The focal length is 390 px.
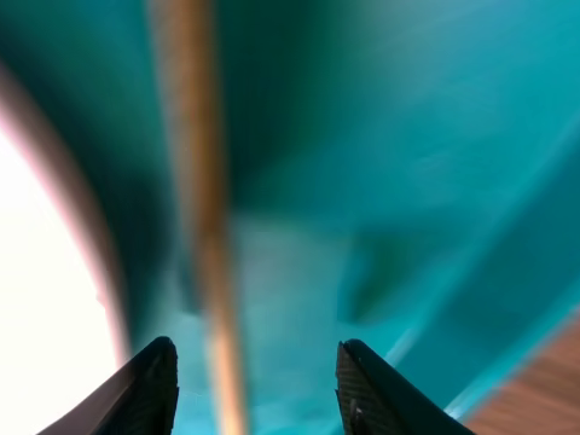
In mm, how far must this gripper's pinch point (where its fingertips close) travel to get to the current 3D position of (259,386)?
26

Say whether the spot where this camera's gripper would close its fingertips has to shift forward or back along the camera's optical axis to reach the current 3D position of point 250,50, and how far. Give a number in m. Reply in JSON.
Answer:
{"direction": "back", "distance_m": 0.023}

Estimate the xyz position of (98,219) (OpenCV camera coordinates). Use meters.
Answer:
(-0.044, 0.000, 0.086)

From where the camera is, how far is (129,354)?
0.10 metres

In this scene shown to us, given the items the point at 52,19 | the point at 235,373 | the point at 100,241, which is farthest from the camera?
the point at 235,373

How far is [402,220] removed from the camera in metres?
0.09

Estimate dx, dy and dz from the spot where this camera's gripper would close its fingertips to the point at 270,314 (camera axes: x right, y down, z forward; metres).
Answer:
(0.003, -0.009, 0.008)

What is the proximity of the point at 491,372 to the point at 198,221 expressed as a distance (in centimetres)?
7.8

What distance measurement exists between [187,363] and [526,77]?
10.5cm

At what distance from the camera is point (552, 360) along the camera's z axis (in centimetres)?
11.6

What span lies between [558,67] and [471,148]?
20 millimetres

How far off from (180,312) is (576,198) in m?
0.09

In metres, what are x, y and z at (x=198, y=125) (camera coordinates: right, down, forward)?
(-0.018, -0.018, 0.077)

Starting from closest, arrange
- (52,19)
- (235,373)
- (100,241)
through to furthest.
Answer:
(52,19)
(100,241)
(235,373)

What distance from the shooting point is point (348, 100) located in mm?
78

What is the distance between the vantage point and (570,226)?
0.278 feet

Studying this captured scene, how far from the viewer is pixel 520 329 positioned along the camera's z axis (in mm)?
92

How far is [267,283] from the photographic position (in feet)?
0.32

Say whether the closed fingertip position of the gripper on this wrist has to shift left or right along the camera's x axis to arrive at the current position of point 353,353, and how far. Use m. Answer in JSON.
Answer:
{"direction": "right", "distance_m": 0.022}

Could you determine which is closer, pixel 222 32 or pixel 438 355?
pixel 222 32

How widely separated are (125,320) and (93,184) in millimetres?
37

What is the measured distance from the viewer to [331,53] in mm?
74

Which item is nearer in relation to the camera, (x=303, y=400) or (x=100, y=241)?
(x=100, y=241)

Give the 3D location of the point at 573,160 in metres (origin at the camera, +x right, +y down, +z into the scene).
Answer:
(0.057, -0.012, 0.083)

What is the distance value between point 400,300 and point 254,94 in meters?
0.06

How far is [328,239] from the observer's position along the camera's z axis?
0.09 metres

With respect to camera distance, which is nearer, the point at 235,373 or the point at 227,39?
the point at 227,39
